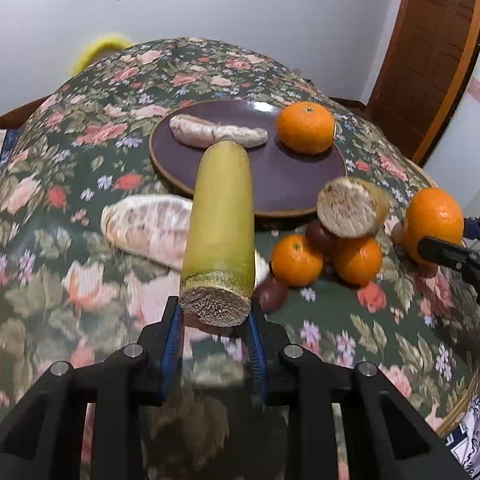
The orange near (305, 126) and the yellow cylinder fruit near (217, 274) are 19 centimeters apart.
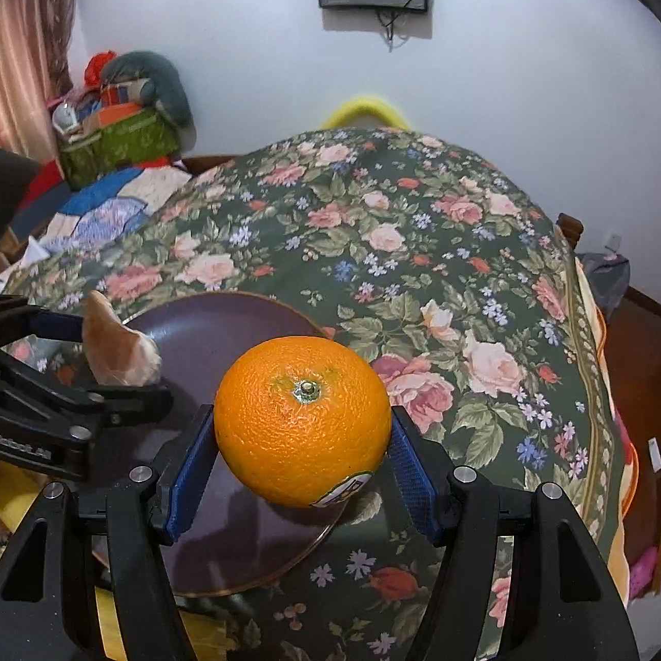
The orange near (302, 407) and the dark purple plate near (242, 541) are 9 centimeters apart.
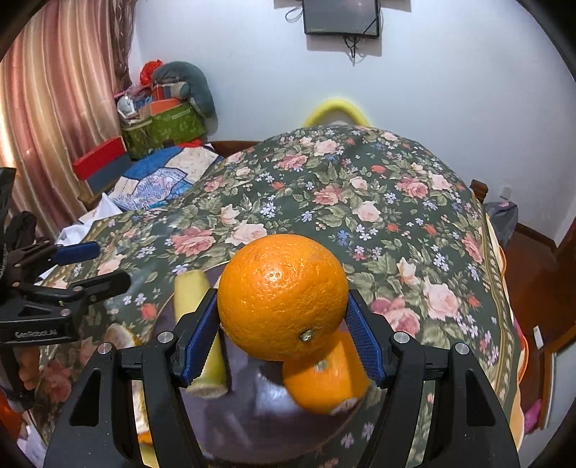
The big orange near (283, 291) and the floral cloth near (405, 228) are 26 centimeters apart.
